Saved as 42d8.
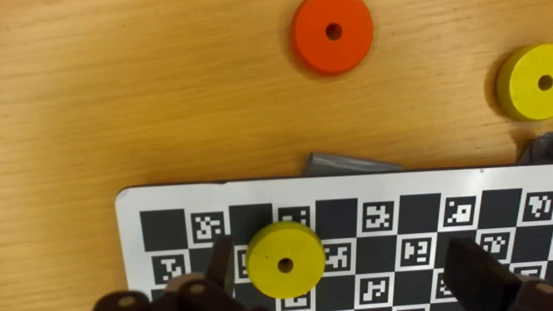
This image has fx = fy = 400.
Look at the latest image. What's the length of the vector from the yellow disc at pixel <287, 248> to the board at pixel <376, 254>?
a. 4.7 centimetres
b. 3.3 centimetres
a. 4.7 centimetres
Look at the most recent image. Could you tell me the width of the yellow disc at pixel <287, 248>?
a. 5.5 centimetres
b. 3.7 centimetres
b. 3.7 centimetres
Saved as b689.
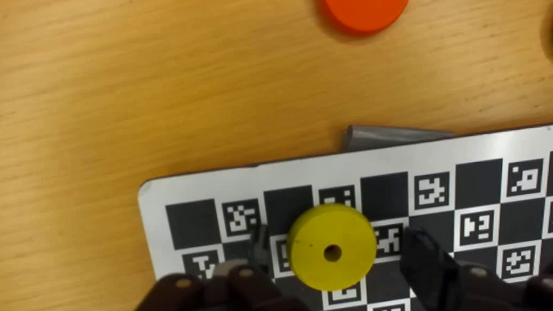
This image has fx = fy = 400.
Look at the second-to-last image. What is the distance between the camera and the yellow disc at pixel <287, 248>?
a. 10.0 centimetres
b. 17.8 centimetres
b. 17.8 centimetres
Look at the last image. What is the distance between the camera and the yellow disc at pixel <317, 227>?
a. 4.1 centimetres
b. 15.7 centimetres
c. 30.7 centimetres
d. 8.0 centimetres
b. 15.7 centimetres
